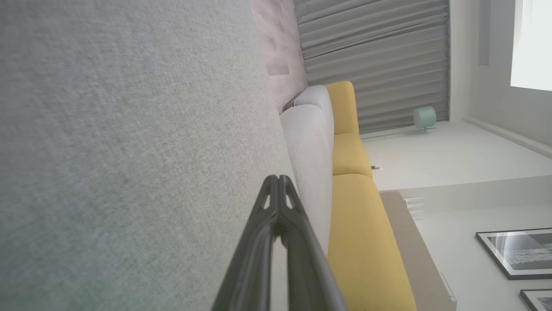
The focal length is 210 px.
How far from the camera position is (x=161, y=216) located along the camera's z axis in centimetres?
12.6

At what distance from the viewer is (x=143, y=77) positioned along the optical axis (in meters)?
0.12

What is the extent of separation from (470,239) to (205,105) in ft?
6.95

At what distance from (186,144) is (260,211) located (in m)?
0.10

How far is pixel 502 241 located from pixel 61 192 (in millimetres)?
2216

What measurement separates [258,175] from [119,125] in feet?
0.51

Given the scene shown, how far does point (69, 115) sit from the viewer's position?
9.0cm

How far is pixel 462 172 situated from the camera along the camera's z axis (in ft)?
6.14

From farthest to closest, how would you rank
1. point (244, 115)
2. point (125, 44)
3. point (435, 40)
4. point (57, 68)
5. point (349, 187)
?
point (435, 40) → point (349, 187) → point (244, 115) → point (125, 44) → point (57, 68)

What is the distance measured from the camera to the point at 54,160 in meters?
0.08

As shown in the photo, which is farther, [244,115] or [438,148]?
[438,148]

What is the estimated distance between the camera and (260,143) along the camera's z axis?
26.7 cm

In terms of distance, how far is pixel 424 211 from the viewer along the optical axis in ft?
6.19

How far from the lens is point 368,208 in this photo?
1.25 m

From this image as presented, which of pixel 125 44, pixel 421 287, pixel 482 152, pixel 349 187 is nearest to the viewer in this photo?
pixel 125 44

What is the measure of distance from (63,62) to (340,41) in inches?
146.79

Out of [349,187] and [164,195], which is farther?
[349,187]

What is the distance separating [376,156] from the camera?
2.65 metres

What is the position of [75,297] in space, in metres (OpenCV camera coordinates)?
(-0.086, 0.057, 0.085)

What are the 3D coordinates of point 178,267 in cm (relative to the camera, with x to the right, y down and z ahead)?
(-6.2, 6.6, 13.3)

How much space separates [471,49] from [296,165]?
3.69m

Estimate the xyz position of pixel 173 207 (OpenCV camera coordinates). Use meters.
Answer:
(-0.065, 0.027, 0.134)

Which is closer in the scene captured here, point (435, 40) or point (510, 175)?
point (510, 175)
